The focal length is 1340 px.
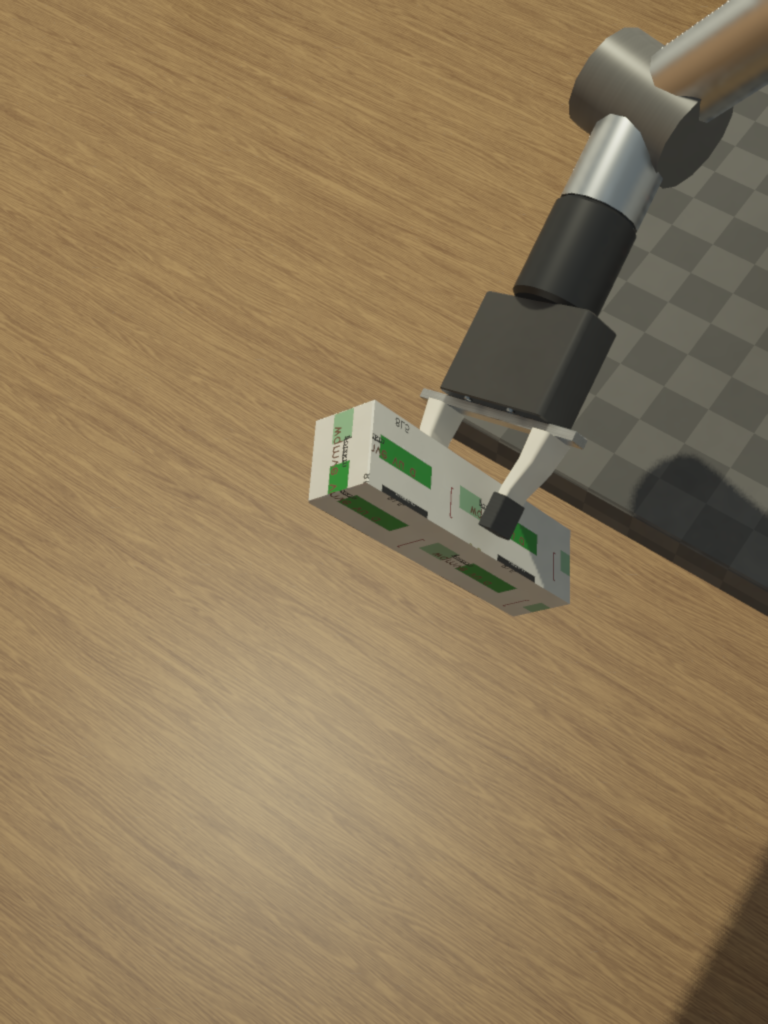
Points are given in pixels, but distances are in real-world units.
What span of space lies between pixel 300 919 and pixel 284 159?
123.6 cm

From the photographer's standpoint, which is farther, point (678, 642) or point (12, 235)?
point (12, 235)

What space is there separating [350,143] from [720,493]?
1.47m

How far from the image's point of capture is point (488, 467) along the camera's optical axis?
1871 mm

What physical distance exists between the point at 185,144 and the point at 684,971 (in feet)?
4.87

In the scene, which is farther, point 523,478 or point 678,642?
point 678,642

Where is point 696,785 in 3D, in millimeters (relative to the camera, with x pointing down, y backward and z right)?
(332, -1625, 379)

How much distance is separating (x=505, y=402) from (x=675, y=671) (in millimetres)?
1055

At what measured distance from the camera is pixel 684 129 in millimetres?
734

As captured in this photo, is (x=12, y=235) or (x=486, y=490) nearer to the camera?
(x=486, y=490)

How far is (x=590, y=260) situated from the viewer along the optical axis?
2.405ft

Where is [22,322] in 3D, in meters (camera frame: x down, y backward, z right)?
(-0.284, -2.007, -0.542)

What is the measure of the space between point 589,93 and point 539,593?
0.28m

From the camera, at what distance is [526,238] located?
6.898ft

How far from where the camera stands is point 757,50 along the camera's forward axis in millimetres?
693

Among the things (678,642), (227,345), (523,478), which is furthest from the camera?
(227,345)

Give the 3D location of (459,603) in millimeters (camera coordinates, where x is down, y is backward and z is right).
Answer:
(120, -1756, 99)

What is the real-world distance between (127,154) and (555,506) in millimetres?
947

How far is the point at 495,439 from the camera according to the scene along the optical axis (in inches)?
36.54

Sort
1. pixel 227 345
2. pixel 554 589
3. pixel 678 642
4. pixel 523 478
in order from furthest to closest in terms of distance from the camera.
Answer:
pixel 227 345 → pixel 678 642 → pixel 554 589 → pixel 523 478

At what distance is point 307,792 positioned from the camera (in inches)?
63.69

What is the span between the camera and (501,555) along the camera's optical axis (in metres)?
0.74

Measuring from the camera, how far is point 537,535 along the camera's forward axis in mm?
775
